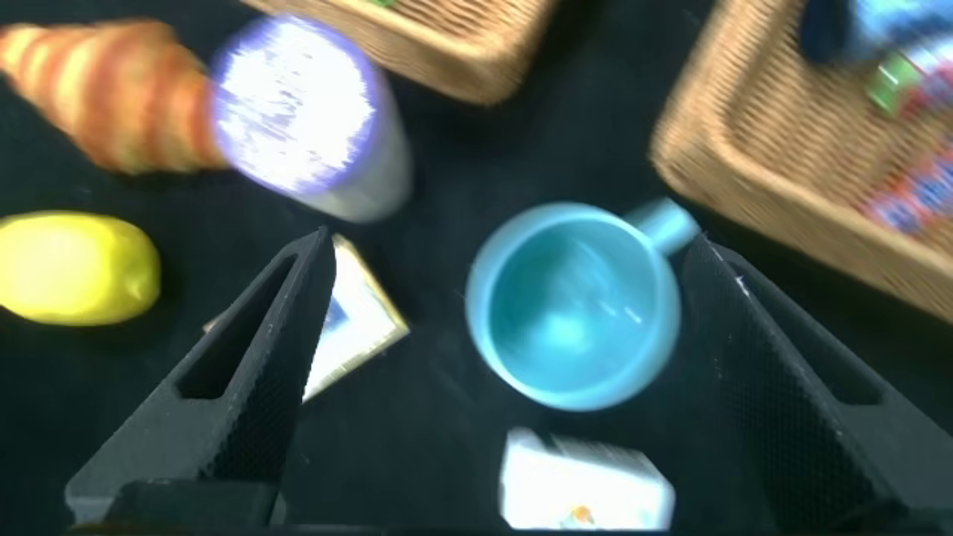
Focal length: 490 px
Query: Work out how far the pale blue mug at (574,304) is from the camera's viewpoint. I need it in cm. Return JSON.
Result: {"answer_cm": 22.2}
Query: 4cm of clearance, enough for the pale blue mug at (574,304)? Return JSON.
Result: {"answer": false}
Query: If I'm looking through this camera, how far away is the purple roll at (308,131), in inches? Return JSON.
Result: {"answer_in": 6.8}
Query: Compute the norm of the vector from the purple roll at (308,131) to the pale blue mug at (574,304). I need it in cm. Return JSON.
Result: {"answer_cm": 13.3}
